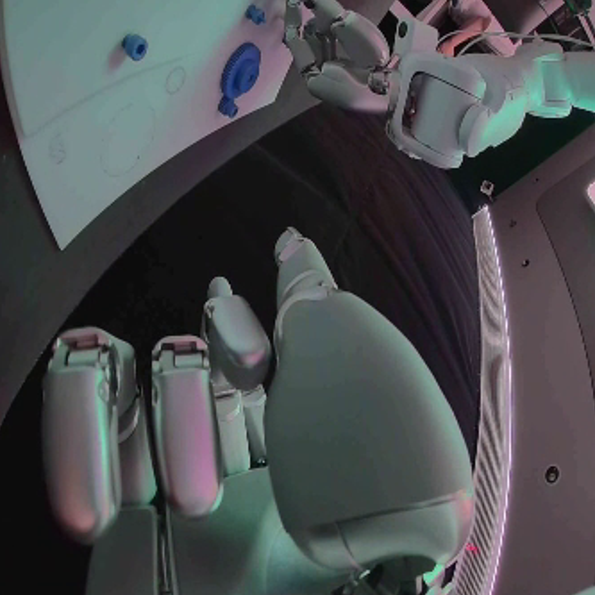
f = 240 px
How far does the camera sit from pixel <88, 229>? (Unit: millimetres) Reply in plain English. From the lens, pixel <88, 229> is about 190 millimetres away.
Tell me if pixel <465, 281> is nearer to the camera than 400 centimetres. Yes
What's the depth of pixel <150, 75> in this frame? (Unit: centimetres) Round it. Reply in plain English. Pixel <150, 75> sits 14 centimetres from the camera.
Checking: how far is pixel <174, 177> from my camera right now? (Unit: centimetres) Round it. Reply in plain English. In camera coordinates, pixel <174, 177> has a depth of 30 centimetres.
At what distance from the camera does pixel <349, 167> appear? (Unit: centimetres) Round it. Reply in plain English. The distance from the camera to pixel <349, 167> is 114 centimetres.
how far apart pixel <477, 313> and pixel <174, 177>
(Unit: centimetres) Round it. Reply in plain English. Straight-line distance, pixel <477, 313> to pixel <174, 177>: 217 centimetres.
